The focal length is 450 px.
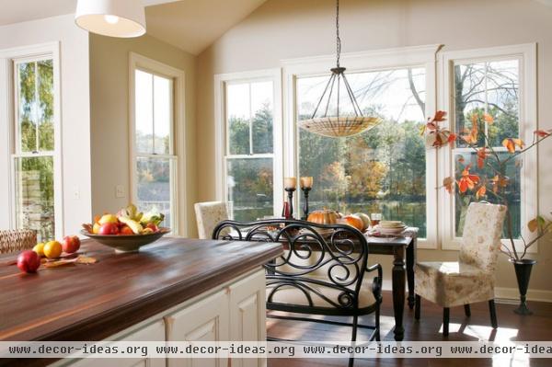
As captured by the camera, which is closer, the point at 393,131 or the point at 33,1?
the point at 33,1

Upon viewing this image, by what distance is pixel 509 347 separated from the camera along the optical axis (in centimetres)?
302

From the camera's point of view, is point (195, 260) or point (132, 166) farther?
point (132, 166)

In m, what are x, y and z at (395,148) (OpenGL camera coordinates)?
(1.23, 0.36, -4.59)

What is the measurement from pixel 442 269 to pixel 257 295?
1957 millimetres

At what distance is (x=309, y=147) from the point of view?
4.94 m

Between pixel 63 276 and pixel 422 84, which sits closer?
pixel 63 276

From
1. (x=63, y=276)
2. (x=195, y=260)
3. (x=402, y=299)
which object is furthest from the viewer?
(x=402, y=299)

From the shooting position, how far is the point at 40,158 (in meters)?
4.13

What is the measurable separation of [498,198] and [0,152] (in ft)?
15.6

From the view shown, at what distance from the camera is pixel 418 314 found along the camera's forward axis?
362 cm

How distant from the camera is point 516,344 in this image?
307cm

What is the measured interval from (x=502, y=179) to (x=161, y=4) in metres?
3.51

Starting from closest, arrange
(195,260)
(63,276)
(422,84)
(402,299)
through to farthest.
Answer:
(63,276) < (195,260) < (402,299) < (422,84)

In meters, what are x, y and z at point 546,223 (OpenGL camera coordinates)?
(2.44, -0.37, -4.03)

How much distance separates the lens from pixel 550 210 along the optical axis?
4.02 meters

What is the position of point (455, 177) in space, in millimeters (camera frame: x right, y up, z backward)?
(1758, 54, -4355)

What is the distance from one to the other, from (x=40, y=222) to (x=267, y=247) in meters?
3.07

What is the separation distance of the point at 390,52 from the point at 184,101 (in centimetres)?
231

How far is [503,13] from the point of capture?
4.14 metres

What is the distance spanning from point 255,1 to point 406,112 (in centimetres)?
204

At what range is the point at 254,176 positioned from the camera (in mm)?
5152

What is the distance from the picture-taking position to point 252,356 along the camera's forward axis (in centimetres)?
180
